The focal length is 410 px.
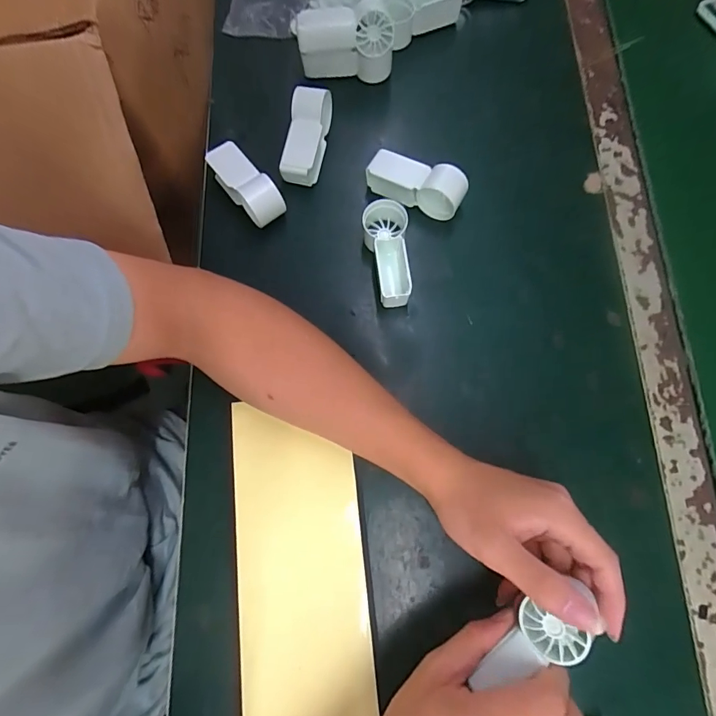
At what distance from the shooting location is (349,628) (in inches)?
13.00

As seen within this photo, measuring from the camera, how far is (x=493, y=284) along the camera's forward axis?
0.388 m

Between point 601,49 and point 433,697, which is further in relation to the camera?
point 601,49

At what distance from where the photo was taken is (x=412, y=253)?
39.7 centimetres

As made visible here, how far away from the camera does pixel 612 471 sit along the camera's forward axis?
1.143 feet

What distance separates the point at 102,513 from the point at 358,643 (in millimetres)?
226

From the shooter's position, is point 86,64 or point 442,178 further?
point 442,178

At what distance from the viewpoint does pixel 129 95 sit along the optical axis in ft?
1.121

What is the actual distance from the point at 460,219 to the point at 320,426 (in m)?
0.249

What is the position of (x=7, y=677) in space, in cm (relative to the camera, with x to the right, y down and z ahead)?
(-18.9, 17.2, 22.3)

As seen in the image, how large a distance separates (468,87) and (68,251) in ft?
1.530

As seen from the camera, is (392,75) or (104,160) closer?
(104,160)

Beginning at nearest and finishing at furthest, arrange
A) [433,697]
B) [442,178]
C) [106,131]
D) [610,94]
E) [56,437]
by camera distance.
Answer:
[433,697]
[56,437]
[106,131]
[442,178]
[610,94]

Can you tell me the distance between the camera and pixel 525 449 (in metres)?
0.365

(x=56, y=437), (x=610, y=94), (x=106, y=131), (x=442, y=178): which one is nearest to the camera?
(x=56, y=437)

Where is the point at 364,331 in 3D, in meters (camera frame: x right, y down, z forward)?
(0.006, -0.024, 0.384)

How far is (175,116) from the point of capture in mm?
391

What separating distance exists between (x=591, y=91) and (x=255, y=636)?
61.5cm

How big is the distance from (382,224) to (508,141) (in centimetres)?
20.3

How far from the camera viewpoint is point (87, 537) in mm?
306

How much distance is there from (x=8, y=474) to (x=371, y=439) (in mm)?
225

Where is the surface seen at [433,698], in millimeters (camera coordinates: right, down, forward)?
(44, 200, 243)

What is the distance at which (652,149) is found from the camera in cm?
69.6
